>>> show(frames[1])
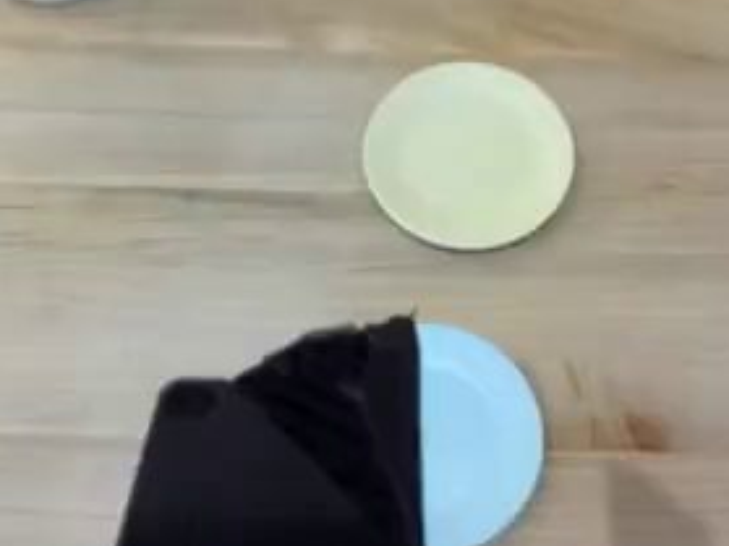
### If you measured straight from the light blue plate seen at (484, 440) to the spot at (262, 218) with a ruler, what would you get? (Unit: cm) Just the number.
16.8

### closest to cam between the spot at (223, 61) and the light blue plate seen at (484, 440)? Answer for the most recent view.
light blue plate seen at (484, 440)

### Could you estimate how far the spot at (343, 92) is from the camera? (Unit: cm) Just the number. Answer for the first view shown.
54.4

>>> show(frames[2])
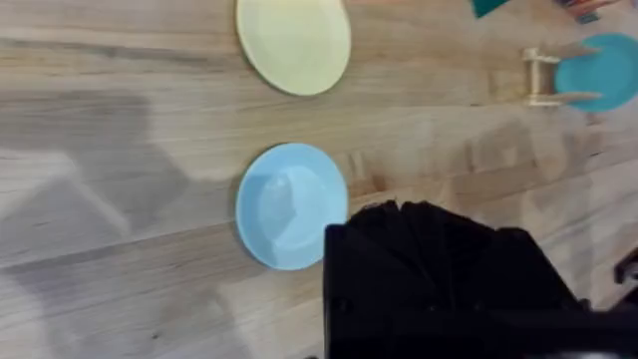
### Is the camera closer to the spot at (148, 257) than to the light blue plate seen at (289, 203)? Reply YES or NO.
YES.

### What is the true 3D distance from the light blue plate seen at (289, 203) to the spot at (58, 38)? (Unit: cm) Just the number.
20.4

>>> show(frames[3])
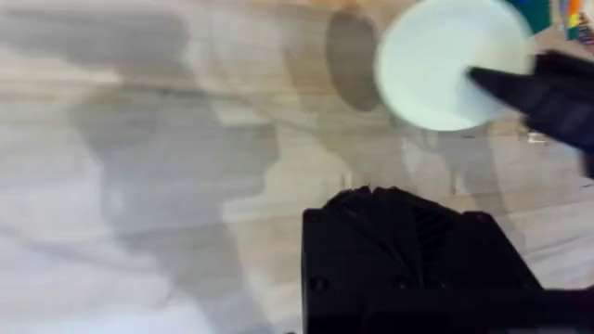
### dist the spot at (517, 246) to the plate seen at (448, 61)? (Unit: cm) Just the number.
49.5

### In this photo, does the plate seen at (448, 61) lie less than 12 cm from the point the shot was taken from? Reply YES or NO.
NO.

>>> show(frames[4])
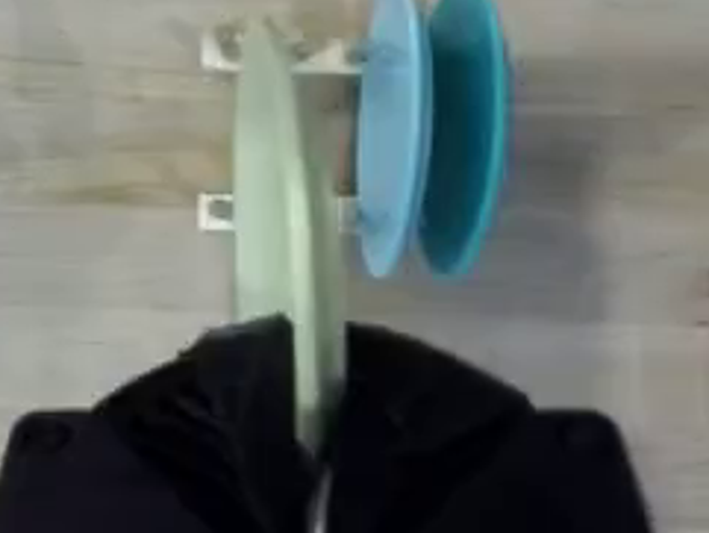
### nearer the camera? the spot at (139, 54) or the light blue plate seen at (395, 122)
light blue plate seen at (395, 122)

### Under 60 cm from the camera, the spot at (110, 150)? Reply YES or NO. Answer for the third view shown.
YES.

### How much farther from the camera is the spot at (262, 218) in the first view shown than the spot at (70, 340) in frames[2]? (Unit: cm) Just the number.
27.2

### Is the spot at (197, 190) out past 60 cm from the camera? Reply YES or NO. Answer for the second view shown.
NO.

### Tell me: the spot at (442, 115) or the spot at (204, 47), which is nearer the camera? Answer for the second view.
spot at (204, 47)

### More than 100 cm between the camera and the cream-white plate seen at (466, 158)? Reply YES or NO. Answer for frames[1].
NO.

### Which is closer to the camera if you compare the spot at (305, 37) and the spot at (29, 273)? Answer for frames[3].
spot at (29, 273)

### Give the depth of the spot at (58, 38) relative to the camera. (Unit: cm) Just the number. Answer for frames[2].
23.2

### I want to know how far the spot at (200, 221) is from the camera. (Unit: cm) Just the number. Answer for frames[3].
34.7

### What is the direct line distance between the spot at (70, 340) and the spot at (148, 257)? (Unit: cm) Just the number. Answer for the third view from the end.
7.0

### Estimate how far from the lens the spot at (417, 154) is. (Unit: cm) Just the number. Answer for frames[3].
46.5

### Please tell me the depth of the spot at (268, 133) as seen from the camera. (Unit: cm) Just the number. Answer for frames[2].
31.8

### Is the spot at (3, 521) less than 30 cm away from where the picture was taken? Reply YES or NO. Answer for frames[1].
NO.

